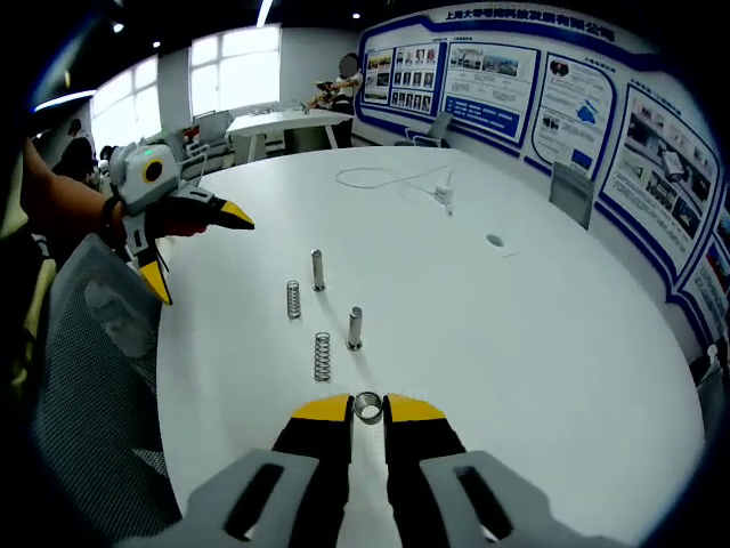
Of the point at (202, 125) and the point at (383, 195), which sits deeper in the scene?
point at (202, 125)

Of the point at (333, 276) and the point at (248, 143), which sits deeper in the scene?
point at (248, 143)

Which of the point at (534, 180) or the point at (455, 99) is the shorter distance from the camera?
point at (534, 180)

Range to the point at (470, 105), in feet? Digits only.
6.1

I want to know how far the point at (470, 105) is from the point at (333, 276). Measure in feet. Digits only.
8.7

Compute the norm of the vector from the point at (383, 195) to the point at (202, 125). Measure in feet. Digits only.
11.1

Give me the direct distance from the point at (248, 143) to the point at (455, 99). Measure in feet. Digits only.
7.8

